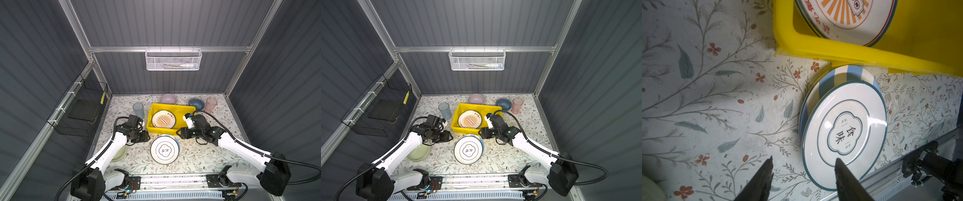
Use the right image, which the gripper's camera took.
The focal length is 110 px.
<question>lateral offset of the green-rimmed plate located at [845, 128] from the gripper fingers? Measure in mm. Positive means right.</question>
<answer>+87</answer>
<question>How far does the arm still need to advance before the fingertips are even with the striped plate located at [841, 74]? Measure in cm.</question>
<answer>14.3</answer>
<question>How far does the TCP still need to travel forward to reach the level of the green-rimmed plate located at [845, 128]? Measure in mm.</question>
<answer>115</answer>
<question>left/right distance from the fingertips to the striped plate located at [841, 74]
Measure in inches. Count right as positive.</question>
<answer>+2.9</answer>
